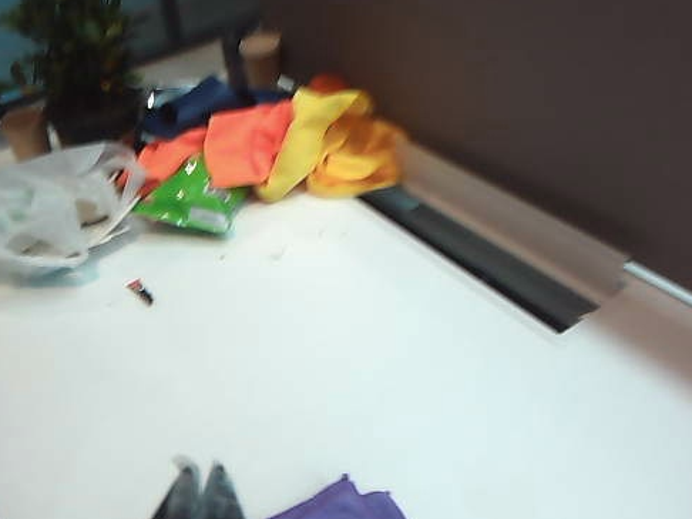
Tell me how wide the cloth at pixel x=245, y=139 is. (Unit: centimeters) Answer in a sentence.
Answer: The cloth at pixel x=245, y=139 is roughly 11.6 cm across.
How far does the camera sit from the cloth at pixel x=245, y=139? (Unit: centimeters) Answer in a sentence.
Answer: From the viewpoint of this photo, the cloth at pixel x=245, y=139 is 94.7 cm away.
